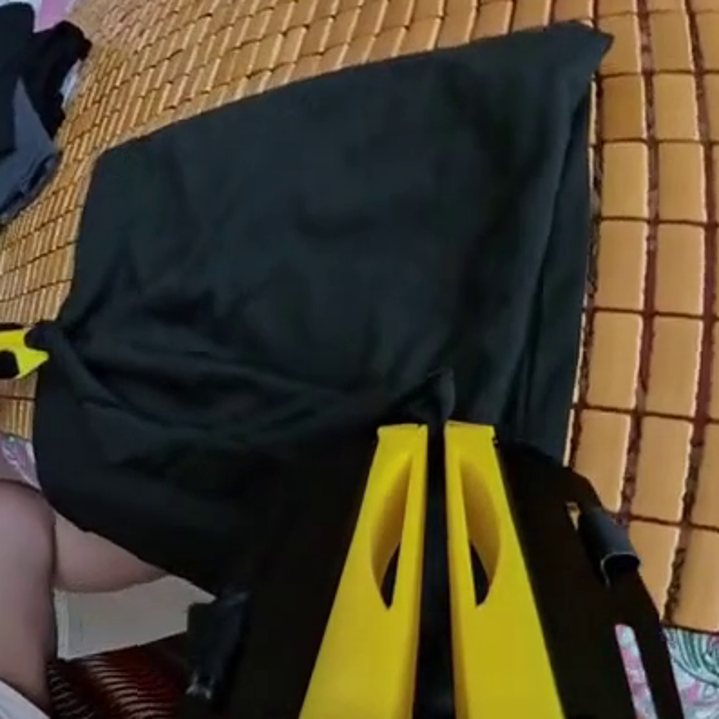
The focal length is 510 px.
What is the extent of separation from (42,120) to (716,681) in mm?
834

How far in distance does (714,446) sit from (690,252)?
0.249ft

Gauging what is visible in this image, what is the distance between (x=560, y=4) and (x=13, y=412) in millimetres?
594

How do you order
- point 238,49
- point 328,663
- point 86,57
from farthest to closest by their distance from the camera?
point 86,57
point 238,49
point 328,663

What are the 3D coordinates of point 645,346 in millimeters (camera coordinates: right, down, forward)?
(108, -7, 173)

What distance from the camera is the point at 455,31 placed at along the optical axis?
26.3cm

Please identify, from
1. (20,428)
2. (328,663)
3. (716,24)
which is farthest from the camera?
(20,428)

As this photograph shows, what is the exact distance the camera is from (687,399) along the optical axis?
0.527ft

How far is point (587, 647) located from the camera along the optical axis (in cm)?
5.9

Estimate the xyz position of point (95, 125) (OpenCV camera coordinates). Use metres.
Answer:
(-0.310, -0.274, 0.527)

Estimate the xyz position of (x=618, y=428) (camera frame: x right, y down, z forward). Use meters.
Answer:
(0.097, 0.024, 0.173)

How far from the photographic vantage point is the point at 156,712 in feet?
1.37

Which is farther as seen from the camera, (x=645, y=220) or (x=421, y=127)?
(x=421, y=127)

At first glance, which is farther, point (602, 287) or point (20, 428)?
point (20, 428)

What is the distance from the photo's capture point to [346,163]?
259 millimetres

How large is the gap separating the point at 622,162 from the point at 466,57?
3.73 inches

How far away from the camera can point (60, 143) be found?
22.82 inches

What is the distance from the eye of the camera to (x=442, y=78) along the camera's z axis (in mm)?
235

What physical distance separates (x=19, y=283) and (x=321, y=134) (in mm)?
479

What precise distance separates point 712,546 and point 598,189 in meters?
0.15

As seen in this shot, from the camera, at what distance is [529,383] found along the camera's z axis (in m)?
0.18

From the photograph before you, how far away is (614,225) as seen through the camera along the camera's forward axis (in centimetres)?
18.8
